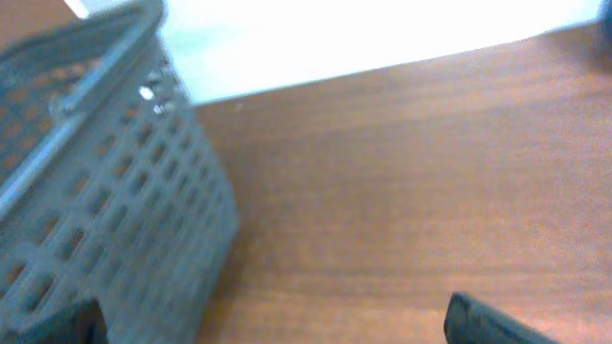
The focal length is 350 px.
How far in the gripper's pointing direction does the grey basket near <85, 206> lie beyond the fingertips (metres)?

0.139 metres

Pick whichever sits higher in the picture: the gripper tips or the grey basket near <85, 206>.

the grey basket near <85, 206>

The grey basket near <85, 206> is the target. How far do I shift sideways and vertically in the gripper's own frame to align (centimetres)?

left 13.2 centimetres, then down 4.1 centimetres

